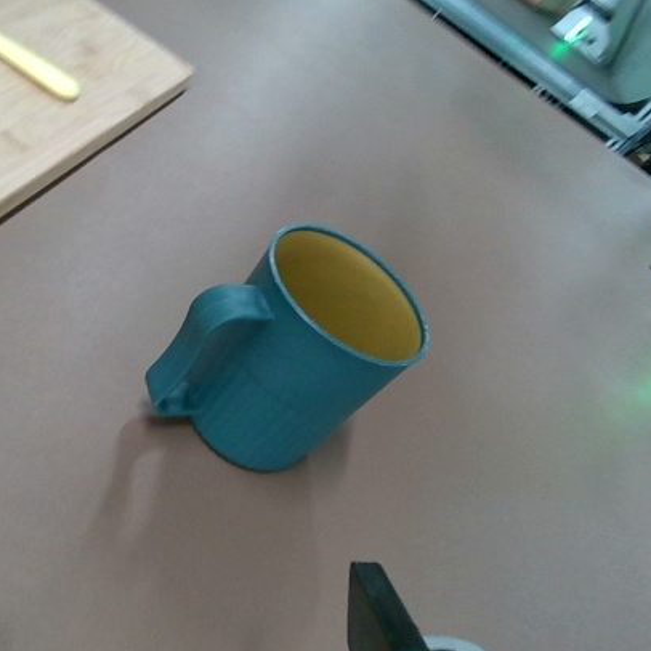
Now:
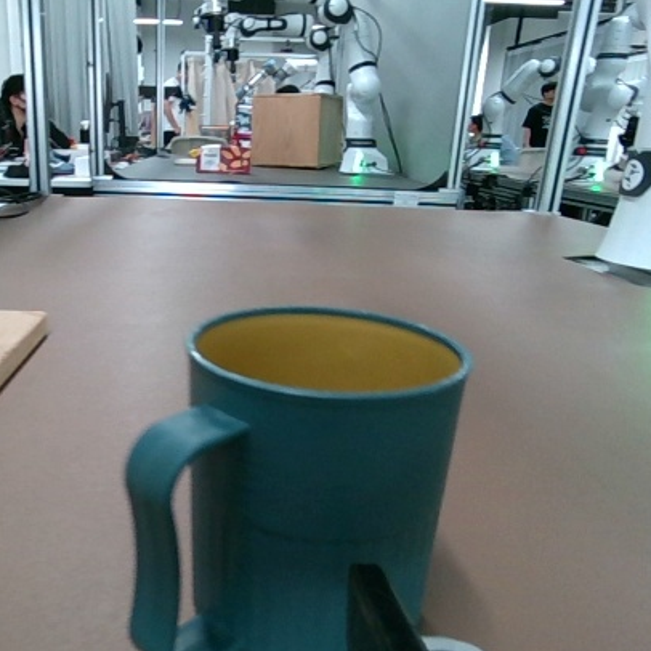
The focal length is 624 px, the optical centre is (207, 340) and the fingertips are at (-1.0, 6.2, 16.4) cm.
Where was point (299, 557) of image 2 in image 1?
[257, 394]
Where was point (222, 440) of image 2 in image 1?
[255, 318]
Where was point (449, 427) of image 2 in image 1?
[380, 385]
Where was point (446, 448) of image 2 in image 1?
[371, 392]
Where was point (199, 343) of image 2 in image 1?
[282, 241]
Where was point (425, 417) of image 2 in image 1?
[367, 374]
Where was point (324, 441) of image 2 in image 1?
[306, 351]
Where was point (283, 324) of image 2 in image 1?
[343, 252]
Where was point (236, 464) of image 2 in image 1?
[254, 331]
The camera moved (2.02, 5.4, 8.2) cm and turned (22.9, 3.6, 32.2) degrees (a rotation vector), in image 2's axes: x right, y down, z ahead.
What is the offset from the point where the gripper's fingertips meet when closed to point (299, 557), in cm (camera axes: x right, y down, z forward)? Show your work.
Same point in image 1: (257, 394)
Lens distortion: small
Without the rotation = (257, 394) rotated by (-22.9, -3.6, -32.2) degrees = (320, 624)
Parallax in y = 624 - 557 = 67 px
Pixels from centre = 624 - 340 = 284 px
Depth = (focal length × move down - pixels from centre × move ahead) / parallax = (624 × 5.4 - 284 × 8.2) / 67 = (3369.6 - 2328.8) / 67 = 1040.8 / 67 = 15.5 cm
Right of the camera = (x - centre x) × depth / focal length = (299 - 207) × 15.5 / 624 = 2.3 cm
Down from the camera = (y - centre y) × depth / focal length = (557 - 340) × 15.5 / 624 = 5.4 cm
Offset = (right, down, depth) - fingertips = (2.3, 5.4, 15.5) - (-1.0, 6.2, 16.4) = (3.3, -0.8, -0.9) cm
Between the fingers? maybe
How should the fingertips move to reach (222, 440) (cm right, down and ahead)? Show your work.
Same point in image 1: (255, 318)
Lens distortion: small
Without the rotation = (255, 318) rotated by (-22.9, -3.6, -32.2) degrees = (271, 551)
Parallax in y = 551 - 440 = 111 px
Pixels from centre = 551 - 340 = 211 px
Depth = (focal length × move down - pixels from centre × move ahead) / parallax = (624 × 5.4 - 211 × 8.2) / 111 = (3369.6 - 1730.2) / 111 = 1639.4 / 111 = 14.8 cm
Right of the camera = (x - centre x) × depth / focal length = (222 - 207) × 14.8 / 624 = 0.4 cm
Down from the camera = (y - centre y) × depth / focal length = (440 - 340) × 14.8 / 624 = 2.4 cm
Offset = (right, down, depth) - fingertips = (0.4, 2.4, 14.8) - (-1.0, 6.2, 16.4) = (1.4, -3.8, -1.6) cm
Between the fingers? no
